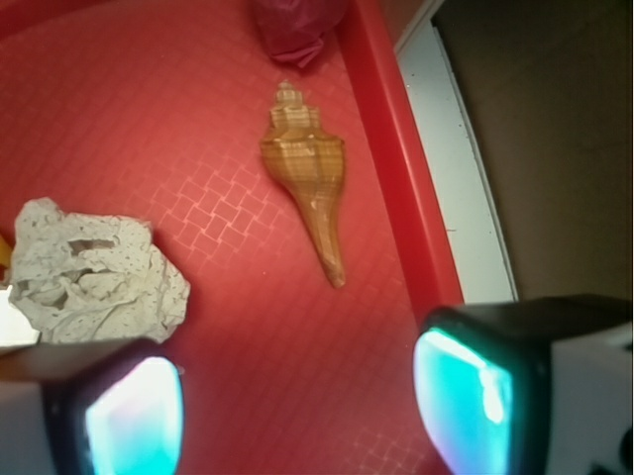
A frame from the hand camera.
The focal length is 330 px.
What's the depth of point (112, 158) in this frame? Roughly 13.3 cm
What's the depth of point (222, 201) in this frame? Roughly 13.9 cm
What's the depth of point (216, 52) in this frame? Roughly 14.2 cm
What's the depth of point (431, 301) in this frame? Roughly 14.0 cm
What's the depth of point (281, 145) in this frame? Roughly 11.9 cm
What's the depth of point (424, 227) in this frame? Roughly 13.6 cm
